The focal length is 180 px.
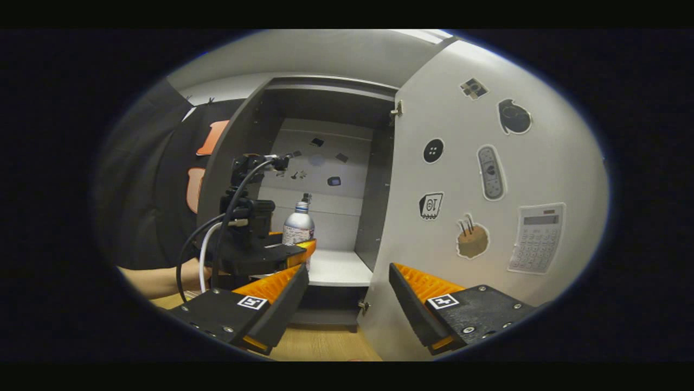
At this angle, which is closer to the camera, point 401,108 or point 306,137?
point 401,108

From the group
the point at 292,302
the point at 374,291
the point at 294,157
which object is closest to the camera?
the point at 292,302

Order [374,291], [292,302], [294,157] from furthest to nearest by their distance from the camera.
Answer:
[294,157] → [374,291] → [292,302]

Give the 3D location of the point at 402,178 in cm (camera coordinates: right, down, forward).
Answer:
(10.1, -4.4, 30.3)

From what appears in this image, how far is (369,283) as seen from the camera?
362 millimetres

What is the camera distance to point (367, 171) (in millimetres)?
658

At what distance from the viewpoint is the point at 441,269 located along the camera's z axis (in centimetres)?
15.7

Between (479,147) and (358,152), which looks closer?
(479,147)

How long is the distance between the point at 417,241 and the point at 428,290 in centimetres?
13.7

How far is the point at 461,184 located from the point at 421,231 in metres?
0.095

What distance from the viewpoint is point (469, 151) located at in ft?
0.464

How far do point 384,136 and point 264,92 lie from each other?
1.306ft

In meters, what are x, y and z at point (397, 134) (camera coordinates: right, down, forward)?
(0.113, -0.167, 0.353)

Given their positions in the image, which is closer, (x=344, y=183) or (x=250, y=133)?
(x=250, y=133)

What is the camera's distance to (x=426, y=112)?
232 millimetres

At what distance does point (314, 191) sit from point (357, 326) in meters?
0.569

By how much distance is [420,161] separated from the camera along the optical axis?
247mm

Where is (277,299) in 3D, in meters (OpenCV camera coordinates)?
(-0.043, 0.068, 0.081)

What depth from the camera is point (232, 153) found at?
325 millimetres

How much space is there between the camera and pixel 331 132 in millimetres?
655

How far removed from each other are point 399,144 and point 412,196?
0.149 m

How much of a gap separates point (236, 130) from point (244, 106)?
2.72 inches

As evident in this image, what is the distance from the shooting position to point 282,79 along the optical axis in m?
0.373
